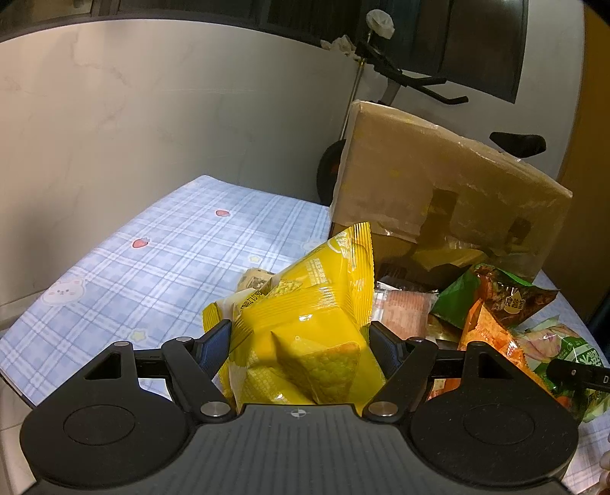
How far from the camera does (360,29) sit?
132.3cm

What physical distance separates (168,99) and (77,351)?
3.244 ft

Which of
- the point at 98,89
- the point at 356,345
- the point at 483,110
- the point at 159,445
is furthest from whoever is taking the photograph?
the point at 483,110

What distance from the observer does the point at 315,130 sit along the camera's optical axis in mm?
1425

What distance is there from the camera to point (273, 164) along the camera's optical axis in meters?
1.361

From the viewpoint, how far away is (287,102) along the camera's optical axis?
3.998 ft

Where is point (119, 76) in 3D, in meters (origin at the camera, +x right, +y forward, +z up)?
(-0.633, 0.672, 0.629)

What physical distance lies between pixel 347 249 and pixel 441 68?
166.2cm

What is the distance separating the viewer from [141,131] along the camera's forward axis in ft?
2.762

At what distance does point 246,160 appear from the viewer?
124.2cm

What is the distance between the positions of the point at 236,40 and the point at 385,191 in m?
1.080

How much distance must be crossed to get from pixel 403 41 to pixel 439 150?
1.683 metres

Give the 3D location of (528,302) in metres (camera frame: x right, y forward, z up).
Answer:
(0.222, 0.210, -0.044)

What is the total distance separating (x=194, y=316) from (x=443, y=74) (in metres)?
1.656

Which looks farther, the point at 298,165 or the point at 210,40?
the point at 298,165

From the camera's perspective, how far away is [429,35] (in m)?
1.157

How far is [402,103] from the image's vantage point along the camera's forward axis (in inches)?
51.29

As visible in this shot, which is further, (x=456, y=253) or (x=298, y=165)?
(x=298, y=165)

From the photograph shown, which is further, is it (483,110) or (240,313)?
(483,110)

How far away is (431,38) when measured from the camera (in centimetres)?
115.6

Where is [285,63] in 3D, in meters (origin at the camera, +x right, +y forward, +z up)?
(-0.080, 1.089, 0.901)

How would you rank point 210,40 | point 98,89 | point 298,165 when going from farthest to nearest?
point 298,165 → point 210,40 → point 98,89

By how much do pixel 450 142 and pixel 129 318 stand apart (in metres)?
0.367
